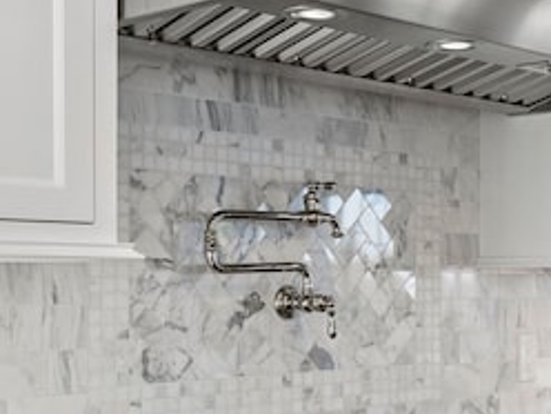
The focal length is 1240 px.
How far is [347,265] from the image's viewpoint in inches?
100

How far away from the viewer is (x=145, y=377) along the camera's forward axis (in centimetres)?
220

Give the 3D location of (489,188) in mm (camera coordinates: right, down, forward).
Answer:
(492, -44, 2828)

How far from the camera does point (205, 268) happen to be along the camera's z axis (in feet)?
7.54

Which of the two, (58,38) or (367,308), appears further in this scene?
(367,308)

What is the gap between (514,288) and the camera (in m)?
2.90

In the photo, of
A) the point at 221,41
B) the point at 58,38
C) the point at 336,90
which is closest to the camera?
the point at 58,38

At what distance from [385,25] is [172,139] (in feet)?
1.70

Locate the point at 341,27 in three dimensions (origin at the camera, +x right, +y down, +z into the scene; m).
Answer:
(0.10, -0.28, 1.96)

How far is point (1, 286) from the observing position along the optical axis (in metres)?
2.03

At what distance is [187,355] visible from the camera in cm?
227

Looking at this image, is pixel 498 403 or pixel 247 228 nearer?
pixel 247 228

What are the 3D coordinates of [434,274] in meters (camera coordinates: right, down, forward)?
(0.35, 0.15, 2.72)

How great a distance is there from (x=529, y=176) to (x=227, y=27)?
982 millimetres

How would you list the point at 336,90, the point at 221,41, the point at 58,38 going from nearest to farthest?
the point at 58,38, the point at 221,41, the point at 336,90

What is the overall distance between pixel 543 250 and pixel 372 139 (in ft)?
1.52

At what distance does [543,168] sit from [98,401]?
1.15m

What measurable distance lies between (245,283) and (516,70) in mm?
661

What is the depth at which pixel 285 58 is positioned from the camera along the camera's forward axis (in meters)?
2.27

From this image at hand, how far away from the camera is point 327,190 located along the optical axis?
250 cm

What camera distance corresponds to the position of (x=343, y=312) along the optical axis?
2.53 meters

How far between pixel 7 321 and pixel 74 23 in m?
0.54

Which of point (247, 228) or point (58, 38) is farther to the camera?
point (247, 228)
